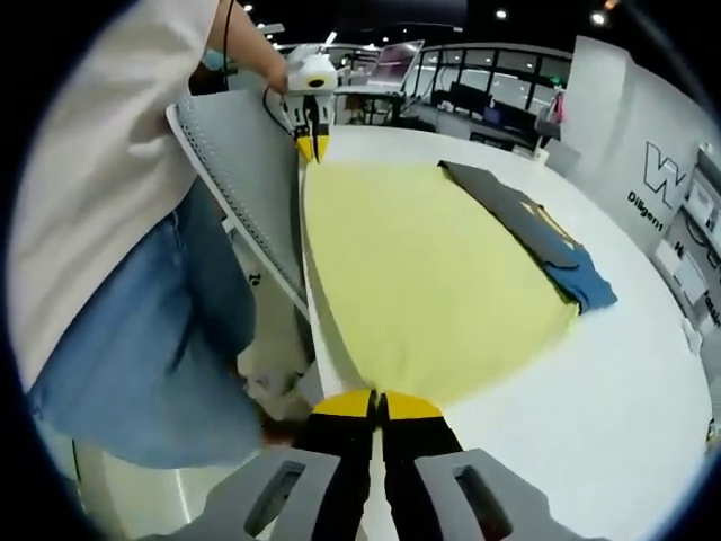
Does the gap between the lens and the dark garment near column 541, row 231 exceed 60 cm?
nope
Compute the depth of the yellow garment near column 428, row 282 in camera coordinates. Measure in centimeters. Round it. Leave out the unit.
20
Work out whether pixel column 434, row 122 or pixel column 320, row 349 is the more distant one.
pixel column 434, row 122
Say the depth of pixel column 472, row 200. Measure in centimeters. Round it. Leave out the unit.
33
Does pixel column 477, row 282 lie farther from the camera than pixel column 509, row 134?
nope
